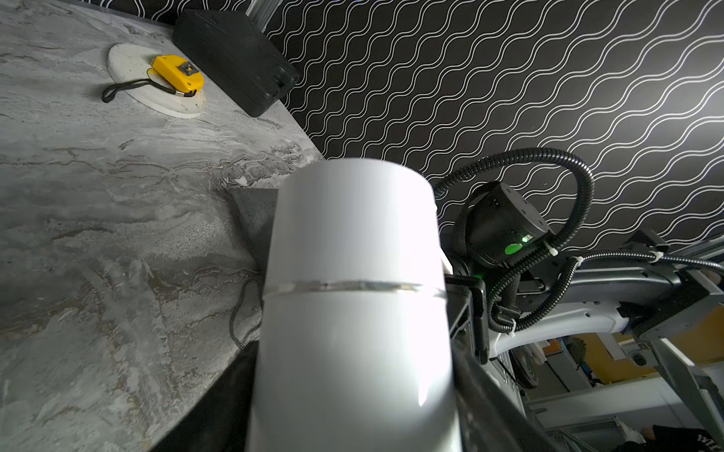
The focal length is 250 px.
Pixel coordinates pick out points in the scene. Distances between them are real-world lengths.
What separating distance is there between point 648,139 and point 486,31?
0.385 meters

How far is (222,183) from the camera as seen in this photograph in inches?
15.10

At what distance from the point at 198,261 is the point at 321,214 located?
0.287m

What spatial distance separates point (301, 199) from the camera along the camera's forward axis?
82 mm

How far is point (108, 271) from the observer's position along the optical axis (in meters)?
0.234

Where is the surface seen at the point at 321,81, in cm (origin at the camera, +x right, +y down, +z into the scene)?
(-9.3, -32.5, 66.7)

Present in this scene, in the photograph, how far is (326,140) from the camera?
0.717 metres

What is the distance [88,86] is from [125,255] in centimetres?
21.6

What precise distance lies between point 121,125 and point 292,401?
0.398 metres

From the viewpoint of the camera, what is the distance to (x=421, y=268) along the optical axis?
78mm

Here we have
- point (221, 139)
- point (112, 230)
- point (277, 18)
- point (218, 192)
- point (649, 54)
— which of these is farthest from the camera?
point (277, 18)

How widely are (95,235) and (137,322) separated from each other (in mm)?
87

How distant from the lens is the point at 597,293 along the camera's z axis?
0.305 m

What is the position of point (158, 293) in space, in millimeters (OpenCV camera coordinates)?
(-199, 75, 253)

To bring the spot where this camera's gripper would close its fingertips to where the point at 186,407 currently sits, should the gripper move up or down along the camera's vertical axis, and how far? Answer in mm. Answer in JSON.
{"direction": "down", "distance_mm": 113}

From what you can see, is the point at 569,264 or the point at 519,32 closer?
the point at 569,264

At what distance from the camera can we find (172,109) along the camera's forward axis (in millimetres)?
371

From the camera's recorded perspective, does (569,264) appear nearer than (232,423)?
No

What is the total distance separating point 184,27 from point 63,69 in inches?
8.51

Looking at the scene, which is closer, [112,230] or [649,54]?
[112,230]

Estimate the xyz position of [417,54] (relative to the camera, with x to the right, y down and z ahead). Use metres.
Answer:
(0.140, -0.341, 0.579)

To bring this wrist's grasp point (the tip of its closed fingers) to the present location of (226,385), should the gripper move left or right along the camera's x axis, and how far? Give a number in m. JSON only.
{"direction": "left", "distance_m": 0.038}

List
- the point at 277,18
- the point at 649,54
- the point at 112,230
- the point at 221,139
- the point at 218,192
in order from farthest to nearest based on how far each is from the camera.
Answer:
the point at 277,18 > the point at 649,54 > the point at 221,139 > the point at 218,192 > the point at 112,230

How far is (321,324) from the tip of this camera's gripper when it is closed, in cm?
3.7

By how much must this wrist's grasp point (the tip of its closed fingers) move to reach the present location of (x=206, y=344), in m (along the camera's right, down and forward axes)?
(-0.156, 0.077, 0.167)

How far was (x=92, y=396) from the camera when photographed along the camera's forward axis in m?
0.191

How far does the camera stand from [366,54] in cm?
61.2
